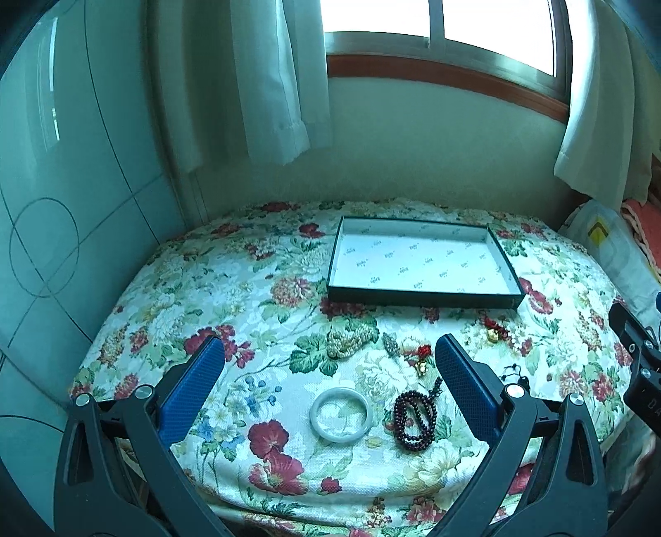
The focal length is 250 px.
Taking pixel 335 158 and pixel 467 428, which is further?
pixel 335 158

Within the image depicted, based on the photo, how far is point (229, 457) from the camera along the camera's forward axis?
0.207 m

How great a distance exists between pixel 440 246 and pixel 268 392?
41.3 cm

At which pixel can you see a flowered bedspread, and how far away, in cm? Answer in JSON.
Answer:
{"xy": [215, 298], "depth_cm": 40.8}

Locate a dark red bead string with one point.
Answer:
(415, 417)

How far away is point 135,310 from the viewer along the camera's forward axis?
384 millimetres

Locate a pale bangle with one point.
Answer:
[341,415]

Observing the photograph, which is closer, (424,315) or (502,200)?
(424,315)

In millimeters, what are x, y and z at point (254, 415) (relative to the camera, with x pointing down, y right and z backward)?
(176, -89, -254)

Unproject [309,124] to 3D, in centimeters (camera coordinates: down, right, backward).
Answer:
(-33.3, -4.7, -53.1)

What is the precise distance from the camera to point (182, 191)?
2.392 ft

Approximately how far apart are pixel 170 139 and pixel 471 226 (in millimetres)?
811

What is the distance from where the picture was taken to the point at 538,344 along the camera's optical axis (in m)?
0.286

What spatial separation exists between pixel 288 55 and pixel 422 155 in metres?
0.450

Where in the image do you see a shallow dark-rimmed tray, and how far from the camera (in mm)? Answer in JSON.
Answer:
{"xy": [422, 303], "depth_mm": 367}

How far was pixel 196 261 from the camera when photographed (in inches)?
19.41

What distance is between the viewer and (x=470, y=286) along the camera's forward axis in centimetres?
39.5

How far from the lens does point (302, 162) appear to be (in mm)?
686

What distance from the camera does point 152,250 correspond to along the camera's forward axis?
24.21 inches

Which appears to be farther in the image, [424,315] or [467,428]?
[424,315]

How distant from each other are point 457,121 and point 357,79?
0.300 meters
